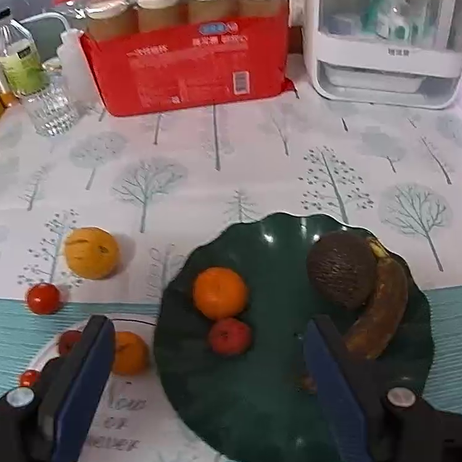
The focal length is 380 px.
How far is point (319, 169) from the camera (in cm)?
44.7
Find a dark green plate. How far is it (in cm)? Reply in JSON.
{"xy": [247, 404], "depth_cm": 27.8}
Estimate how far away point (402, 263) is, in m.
0.316
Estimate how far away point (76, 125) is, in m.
0.572
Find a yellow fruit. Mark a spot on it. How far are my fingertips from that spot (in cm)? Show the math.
Where the fingertips would meet: pixel (212, 326), depth ≈ 12.9 cm
Yellow fruit: pixel (89, 251), depth ≈ 34.7 cm
Forward = object depth - fingertip depth = 34.7 - 12.9 = 21.8 cm
Right of the fingertips ≈ -11.5 cm
Down from the fingertips ≈ -1.0 cm
Total distance = √(forward² + right² + down²) = √(21.8² + (-11.5)² + (-1.0)²) = 24.7 cm
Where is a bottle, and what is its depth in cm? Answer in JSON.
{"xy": [41, 95], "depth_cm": 51.9}
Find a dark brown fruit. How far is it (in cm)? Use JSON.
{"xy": [339, 259], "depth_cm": 29.9}
